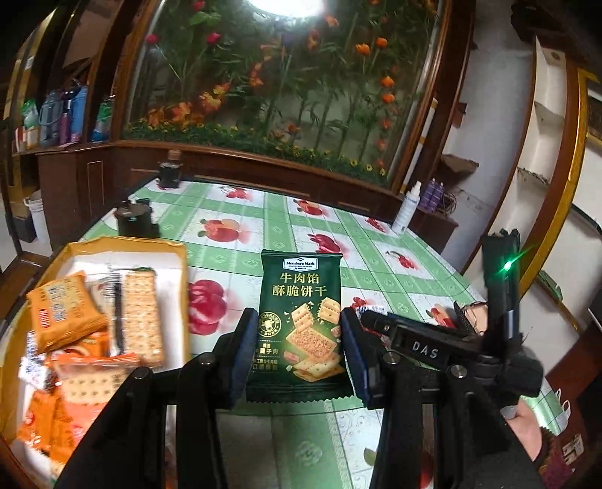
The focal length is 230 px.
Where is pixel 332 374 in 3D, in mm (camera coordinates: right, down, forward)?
(15, 57, 97)

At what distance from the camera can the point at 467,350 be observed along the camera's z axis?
0.341ft

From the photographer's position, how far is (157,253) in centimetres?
25.1

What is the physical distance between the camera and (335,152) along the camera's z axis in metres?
1.321

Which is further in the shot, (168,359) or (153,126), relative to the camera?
(153,126)

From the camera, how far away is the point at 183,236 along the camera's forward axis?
35.0cm

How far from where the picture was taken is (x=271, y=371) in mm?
98

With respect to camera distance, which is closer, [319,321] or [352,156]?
[319,321]

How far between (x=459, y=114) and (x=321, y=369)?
2189 millimetres

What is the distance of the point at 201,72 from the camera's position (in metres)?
0.874

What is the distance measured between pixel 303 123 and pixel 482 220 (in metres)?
1.401

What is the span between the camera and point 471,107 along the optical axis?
1.232m

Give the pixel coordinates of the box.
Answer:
(181, 263)

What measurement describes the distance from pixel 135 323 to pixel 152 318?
16 mm

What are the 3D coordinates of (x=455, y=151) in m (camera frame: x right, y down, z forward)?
(1.305, -0.843, 1.466)

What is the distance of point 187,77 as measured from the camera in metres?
0.872

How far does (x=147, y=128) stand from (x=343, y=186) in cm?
122.8

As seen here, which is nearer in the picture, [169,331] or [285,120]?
[169,331]
